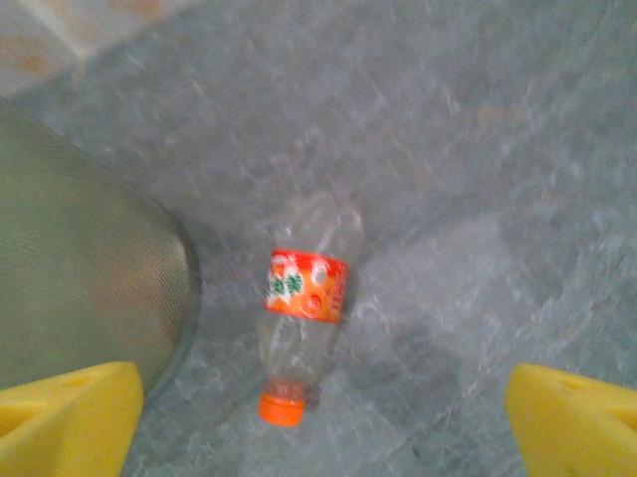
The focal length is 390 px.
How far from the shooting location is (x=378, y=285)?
0.974ft

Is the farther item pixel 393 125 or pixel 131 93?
pixel 131 93

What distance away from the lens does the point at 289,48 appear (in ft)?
1.227

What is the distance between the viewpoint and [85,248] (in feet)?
0.688

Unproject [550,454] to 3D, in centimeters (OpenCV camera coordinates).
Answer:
(4.6, 4.4, 7.7)

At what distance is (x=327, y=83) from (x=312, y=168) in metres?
0.084

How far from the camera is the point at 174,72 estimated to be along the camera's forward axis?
0.398 meters

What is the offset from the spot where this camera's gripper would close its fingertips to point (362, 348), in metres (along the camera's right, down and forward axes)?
(0.029, 0.048, 0.194)

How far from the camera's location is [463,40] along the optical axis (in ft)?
1.102

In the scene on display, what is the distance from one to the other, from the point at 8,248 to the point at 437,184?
271 mm

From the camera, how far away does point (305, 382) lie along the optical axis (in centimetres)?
25.5

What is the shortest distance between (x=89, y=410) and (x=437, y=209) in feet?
0.888

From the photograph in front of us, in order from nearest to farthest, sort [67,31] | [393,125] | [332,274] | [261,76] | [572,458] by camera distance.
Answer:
[572,458] < [332,274] < [393,125] < [261,76] < [67,31]

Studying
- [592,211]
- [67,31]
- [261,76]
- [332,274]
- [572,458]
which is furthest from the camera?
[67,31]

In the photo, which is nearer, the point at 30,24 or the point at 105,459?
the point at 105,459

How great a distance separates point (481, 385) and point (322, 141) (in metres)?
0.227

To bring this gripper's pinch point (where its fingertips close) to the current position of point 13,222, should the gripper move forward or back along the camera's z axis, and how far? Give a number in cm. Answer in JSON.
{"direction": "forward", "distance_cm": 7.9}

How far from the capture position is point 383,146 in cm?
32.6

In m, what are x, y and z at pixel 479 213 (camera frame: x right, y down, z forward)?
(0.119, -0.017, 0.295)

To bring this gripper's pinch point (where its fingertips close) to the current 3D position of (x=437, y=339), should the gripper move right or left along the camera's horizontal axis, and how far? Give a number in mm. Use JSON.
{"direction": "right", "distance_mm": 82}

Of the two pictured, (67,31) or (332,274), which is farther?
(67,31)

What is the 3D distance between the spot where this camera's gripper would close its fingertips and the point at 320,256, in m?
0.162

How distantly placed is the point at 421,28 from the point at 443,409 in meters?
0.318

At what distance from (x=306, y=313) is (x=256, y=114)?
20.6cm

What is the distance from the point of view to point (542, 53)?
317mm

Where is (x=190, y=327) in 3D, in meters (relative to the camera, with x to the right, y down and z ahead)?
(-0.106, 0.074, 0.313)

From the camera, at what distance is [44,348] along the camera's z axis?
188 mm
